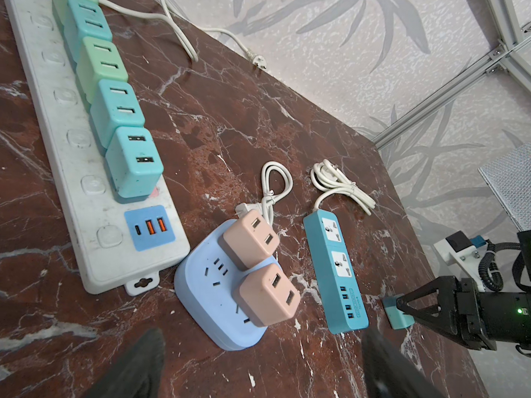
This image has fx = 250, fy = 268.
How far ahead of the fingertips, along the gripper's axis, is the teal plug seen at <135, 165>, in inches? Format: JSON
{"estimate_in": 4.4}

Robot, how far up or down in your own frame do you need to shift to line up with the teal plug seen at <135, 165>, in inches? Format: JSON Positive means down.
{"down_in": -1.0}

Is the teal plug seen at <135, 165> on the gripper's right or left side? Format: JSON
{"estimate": "left"}

